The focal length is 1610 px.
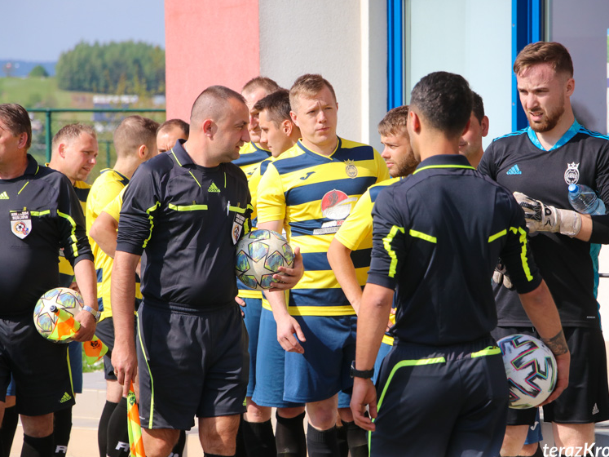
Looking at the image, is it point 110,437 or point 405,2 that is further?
point 405,2

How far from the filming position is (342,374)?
10021 mm

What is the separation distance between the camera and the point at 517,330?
875 cm

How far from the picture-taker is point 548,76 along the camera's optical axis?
869 cm

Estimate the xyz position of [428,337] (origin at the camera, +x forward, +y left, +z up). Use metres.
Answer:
(6.56, -0.51, -0.44)

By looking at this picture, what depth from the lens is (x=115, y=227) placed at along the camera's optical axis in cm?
1034

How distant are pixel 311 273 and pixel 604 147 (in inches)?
88.7

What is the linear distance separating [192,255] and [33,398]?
196cm

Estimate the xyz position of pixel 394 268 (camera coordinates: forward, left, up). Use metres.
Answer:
(6.48, -0.36, -0.16)

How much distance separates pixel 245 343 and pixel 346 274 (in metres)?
0.78

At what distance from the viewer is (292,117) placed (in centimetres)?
1102

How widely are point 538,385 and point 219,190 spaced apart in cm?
255

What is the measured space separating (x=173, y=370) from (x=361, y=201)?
55.4 inches

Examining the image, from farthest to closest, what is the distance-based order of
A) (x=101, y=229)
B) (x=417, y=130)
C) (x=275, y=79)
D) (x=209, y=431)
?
(x=275, y=79), (x=101, y=229), (x=209, y=431), (x=417, y=130)

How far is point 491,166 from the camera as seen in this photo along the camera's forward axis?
917cm

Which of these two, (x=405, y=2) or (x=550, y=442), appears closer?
(x=550, y=442)

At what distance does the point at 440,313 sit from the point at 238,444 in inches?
203

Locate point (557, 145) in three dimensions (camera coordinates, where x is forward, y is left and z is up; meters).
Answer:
(8.79, -1.38, 0.45)

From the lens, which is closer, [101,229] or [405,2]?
[101,229]

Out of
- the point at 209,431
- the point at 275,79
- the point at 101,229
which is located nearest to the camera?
the point at 209,431

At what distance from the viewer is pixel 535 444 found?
913 cm

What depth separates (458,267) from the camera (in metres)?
6.50

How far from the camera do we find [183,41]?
61.3 ft
